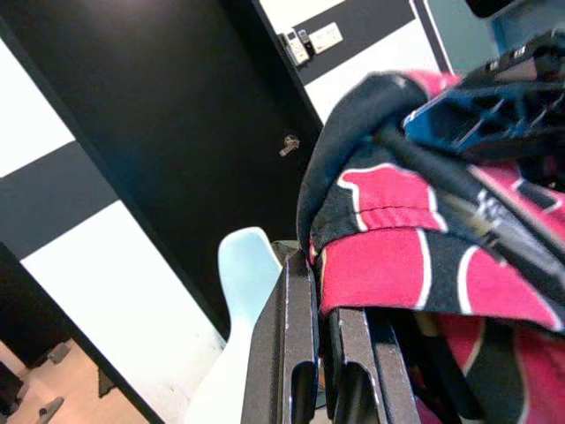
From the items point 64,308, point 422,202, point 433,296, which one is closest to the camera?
point 433,296

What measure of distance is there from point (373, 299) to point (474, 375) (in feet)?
0.112

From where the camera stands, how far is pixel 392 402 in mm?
62

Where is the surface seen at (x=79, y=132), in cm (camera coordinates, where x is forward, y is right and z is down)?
(100.7, -58.4, -21.9)

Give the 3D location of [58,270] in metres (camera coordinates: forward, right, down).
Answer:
(1.031, -0.657, 0.175)

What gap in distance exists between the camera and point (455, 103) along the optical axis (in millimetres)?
99

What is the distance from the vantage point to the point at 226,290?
1.151m

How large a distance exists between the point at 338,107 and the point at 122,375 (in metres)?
1.243

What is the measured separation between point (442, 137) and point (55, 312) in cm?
122.0

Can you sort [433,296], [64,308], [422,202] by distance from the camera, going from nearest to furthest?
[433,296] → [422,202] → [64,308]

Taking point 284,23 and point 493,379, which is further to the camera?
point 284,23

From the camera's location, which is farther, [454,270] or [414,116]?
[414,116]

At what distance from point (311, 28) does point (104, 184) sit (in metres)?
0.884

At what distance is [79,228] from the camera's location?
3.450 ft

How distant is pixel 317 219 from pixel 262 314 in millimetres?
26

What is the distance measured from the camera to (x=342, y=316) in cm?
7.0

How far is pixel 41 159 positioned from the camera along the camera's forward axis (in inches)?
37.96

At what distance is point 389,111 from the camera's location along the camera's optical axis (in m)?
0.101

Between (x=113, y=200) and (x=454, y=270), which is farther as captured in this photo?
(x=113, y=200)

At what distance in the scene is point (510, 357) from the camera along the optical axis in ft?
0.259

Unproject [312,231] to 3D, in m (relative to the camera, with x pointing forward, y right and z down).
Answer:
(0.086, 0.007, 0.005)

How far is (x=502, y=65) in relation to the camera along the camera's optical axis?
4.33 inches
